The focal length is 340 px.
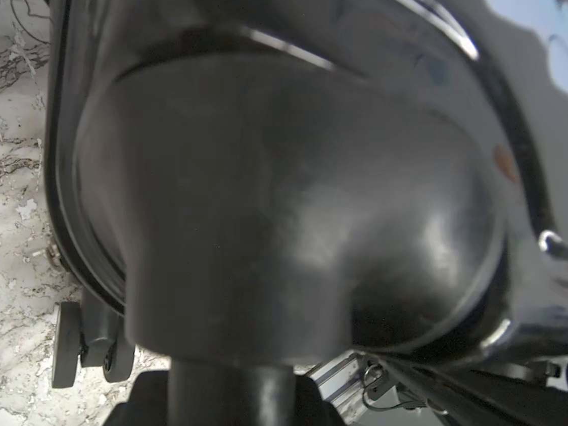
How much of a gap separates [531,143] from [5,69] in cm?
31.3

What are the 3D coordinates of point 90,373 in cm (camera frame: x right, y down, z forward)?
(-17.3, 13.5, 27.1)

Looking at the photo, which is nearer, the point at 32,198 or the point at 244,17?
the point at 244,17

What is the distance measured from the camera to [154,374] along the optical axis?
0.07 metres

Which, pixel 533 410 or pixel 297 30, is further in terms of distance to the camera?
pixel 533 410

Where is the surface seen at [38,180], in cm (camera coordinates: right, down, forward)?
(-19.8, -2.5, 24.1)

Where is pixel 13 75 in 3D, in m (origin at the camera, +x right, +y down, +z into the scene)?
(-0.209, -0.102, 0.229)

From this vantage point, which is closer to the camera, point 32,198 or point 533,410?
point 533,410

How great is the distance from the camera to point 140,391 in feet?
0.23

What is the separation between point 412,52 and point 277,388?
0.06 m

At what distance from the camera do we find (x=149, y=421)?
0.214ft

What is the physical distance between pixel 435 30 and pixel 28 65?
0.954 ft

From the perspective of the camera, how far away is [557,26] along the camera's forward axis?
0.09 m

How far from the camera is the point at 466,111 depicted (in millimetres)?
79

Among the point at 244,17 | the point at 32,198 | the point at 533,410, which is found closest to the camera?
the point at 244,17

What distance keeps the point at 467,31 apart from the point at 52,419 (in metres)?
0.35

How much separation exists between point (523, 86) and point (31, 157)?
29.4 centimetres

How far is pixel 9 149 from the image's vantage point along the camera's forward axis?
0.23 metres

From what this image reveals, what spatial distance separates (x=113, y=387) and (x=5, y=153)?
0.21 m

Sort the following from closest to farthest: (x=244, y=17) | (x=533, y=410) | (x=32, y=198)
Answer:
(x=244, y=17), (x=533, y=410), (x=32, y=198)

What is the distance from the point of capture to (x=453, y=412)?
147 millimetres

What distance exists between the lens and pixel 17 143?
23.2 cm

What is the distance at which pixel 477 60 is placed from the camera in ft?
0.26
